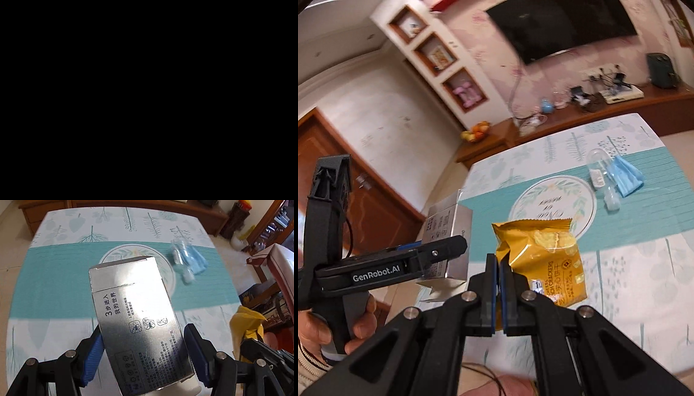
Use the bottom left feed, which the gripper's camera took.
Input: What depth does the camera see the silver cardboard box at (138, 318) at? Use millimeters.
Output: Roughly 105 millimeters.
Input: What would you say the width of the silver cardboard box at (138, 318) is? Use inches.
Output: Approximately 2.2 inches.
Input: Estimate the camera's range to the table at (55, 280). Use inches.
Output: Around 12.3 inches.
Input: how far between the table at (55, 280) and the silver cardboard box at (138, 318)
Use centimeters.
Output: Looks like 30.1 centimeters.
